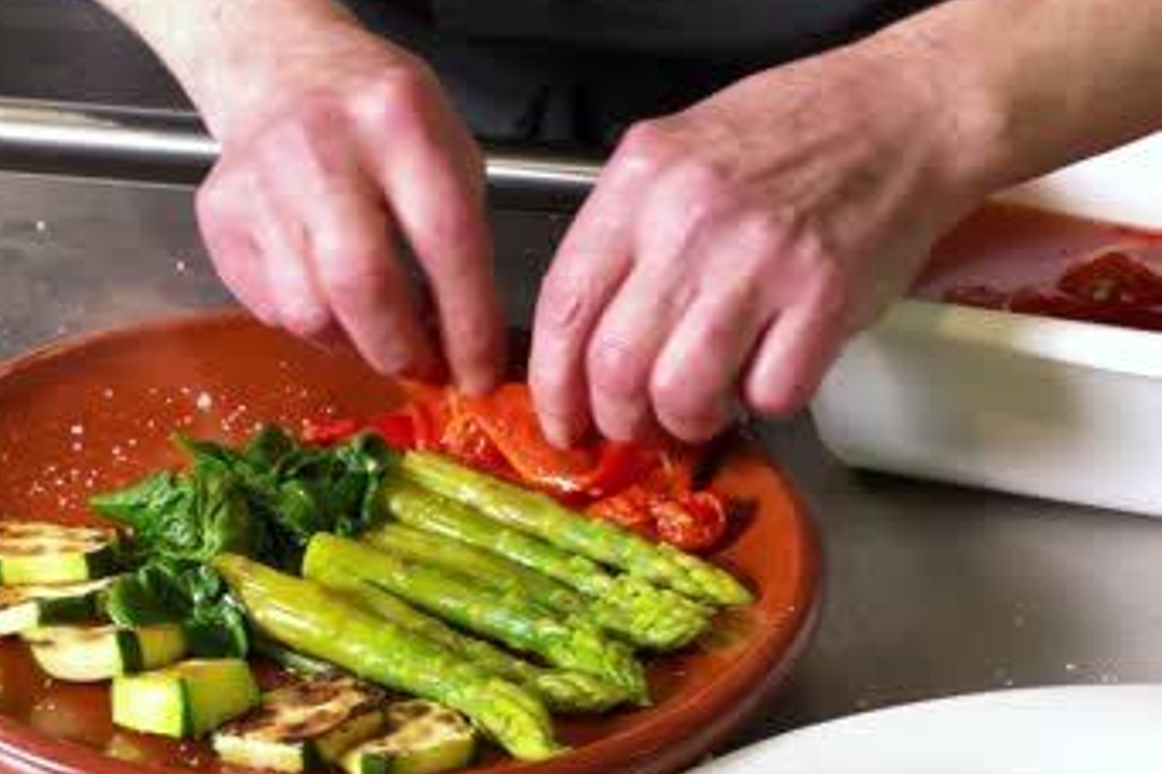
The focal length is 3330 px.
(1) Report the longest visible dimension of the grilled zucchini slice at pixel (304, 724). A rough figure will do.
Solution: 5cm
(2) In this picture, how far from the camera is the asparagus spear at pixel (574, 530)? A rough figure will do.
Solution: 110cm
